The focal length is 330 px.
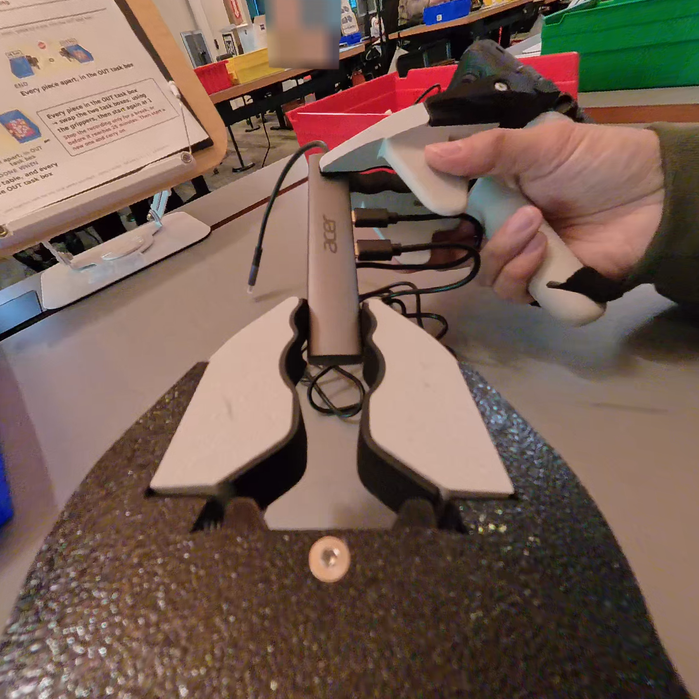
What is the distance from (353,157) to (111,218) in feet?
6.71

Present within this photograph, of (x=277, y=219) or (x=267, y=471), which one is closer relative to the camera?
(x=267, y=471)

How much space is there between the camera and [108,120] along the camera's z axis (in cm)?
32.6

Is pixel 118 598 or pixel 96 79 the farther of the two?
pixel 96 79

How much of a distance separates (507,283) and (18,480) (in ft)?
1.09

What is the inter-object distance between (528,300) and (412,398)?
0.472 feet

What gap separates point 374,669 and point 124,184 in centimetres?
42.3

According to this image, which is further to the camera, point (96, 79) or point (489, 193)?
point (96, 79)

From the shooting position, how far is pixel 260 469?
0.219 feet

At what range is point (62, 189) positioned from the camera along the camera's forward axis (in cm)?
30.4

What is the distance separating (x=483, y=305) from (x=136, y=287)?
382 mm

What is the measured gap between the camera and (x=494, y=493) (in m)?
0.07

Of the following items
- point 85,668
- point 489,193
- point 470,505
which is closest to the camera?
point 85,668

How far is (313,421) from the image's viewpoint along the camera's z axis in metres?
0.21

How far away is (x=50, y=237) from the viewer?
314 millimetres

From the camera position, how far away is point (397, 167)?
0.514 feet

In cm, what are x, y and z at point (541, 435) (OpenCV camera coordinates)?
(9.9, 4.4, 18.0)

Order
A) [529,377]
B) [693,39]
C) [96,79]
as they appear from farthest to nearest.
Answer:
1. [693,39]
2. [96,79]
3. [529,377]

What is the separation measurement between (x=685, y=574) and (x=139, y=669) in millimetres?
183

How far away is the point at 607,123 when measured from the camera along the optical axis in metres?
0.47

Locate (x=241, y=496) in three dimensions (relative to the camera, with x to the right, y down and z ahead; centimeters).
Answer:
(-2.1, 2.8, 6.5)

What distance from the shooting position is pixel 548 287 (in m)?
0.17

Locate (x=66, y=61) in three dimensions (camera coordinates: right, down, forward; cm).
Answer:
(-28.7, -29.2, 30.6)
